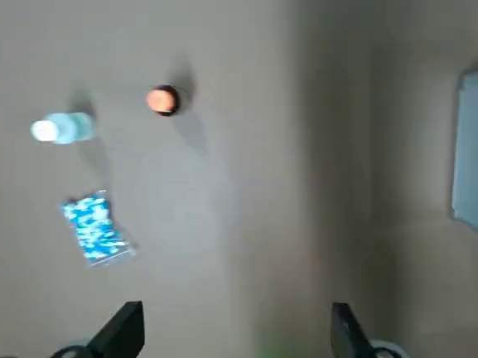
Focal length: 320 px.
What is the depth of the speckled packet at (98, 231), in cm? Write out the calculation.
Real span ≈ 13.1 cm
Opposite edges: (82, 198), (112, 259)
Apparent span = √((112 − 82)² + (259 − 198)²) = 68 px
Distance from the camera = focal length × real span ÷ apparent span = 320 × 13.1 ÷ 68 = 61.6 cm
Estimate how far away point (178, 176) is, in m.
0.583
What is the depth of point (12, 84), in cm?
54.1
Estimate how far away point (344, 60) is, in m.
0.532
